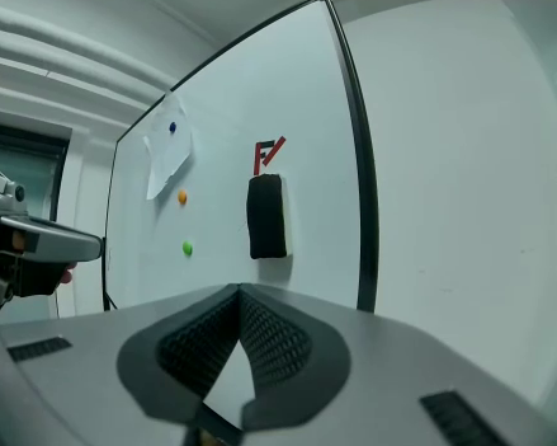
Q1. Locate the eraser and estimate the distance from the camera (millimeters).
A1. x=267, y=217, 252 mm

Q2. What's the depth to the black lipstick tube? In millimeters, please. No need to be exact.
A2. not found

